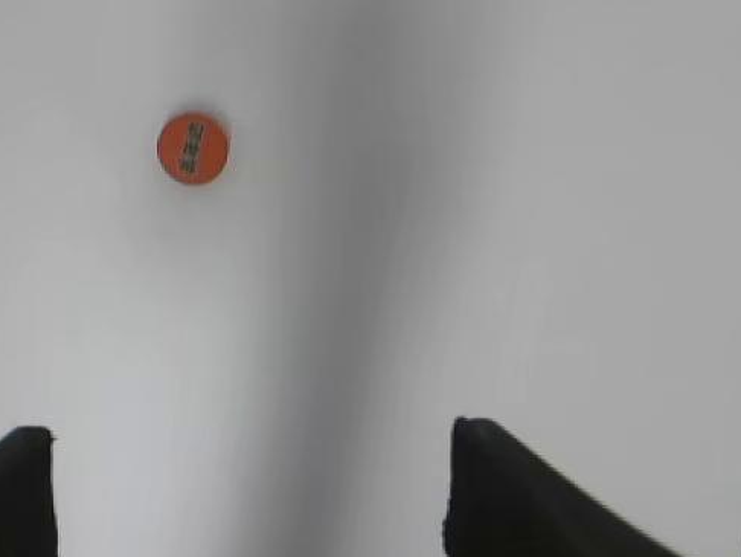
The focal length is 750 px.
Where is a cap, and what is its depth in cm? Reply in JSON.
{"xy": [192, 148], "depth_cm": 30.1}
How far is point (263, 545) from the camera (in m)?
0.34
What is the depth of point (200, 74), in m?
0.31
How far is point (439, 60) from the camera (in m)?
0.31
